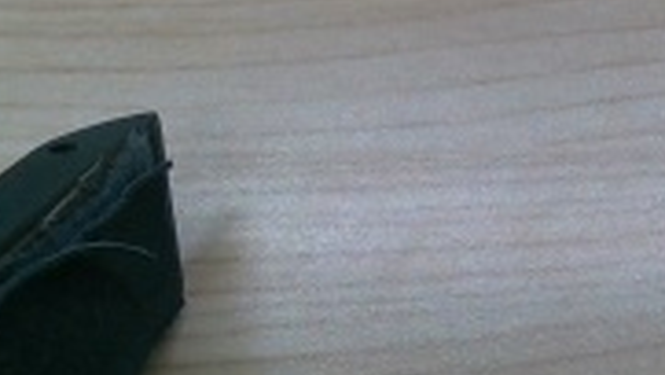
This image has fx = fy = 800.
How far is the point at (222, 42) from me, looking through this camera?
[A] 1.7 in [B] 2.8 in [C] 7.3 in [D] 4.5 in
[D]
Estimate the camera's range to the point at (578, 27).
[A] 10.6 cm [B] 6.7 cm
[A]
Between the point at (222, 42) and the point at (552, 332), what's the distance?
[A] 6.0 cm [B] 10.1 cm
[A]
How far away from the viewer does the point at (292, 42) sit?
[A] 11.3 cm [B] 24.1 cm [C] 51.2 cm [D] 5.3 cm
[A]
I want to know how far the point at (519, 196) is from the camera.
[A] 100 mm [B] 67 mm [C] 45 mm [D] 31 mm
[A]
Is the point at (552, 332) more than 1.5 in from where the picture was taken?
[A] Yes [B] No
[A]
